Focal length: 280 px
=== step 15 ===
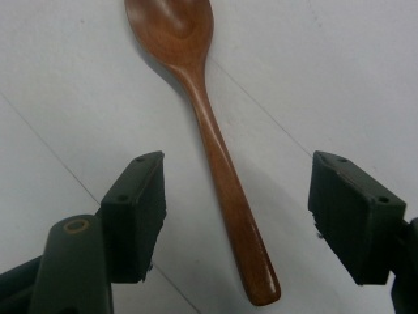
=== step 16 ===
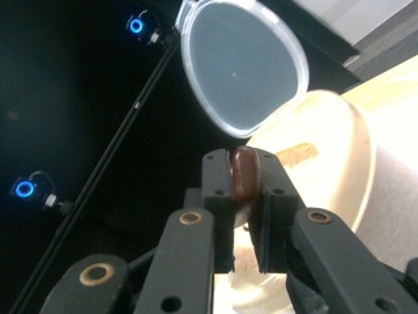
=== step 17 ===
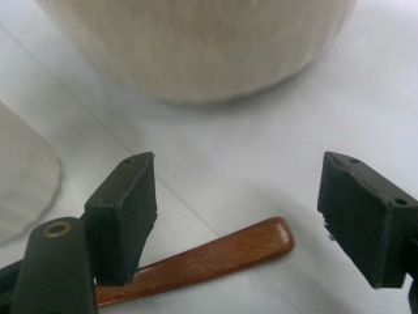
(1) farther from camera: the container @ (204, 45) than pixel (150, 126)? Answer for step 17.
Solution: No
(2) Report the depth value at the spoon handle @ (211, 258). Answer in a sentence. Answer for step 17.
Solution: It's about 11.7 cm away.
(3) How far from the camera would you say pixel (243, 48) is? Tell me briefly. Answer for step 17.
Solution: Close to 11.3 cm.
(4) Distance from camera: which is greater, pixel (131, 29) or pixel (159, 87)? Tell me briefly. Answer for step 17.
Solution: Pixel (159, 87), by depth.
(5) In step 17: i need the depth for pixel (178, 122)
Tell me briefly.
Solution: Close to 16.3 cm.
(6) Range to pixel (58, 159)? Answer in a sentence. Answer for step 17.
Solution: I'd estimate 16.0 cm.
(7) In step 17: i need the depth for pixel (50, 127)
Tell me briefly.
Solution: Around 17.9 cm.
